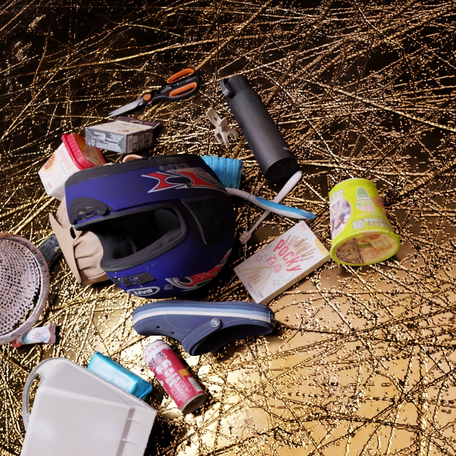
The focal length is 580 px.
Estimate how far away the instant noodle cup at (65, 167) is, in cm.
129.2
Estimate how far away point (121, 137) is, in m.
1.254
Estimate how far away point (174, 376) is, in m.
1.008
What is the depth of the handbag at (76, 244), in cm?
118.3
